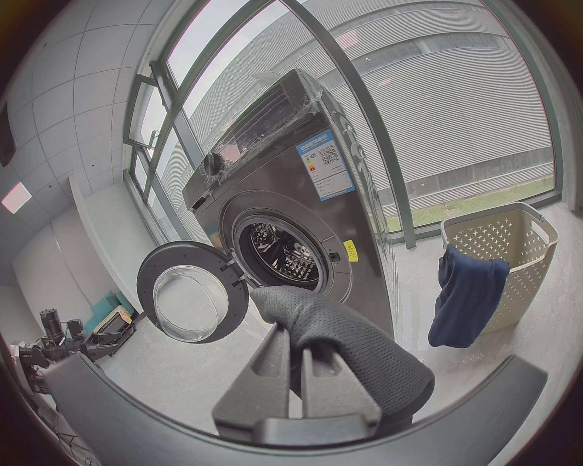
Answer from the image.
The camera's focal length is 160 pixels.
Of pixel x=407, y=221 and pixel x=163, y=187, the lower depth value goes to pixel x=407, y=221.
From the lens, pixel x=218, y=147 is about 0.336 m away.
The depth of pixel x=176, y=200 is 2.138 m.
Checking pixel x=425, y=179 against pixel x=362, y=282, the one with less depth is pixel x=362, y=282.
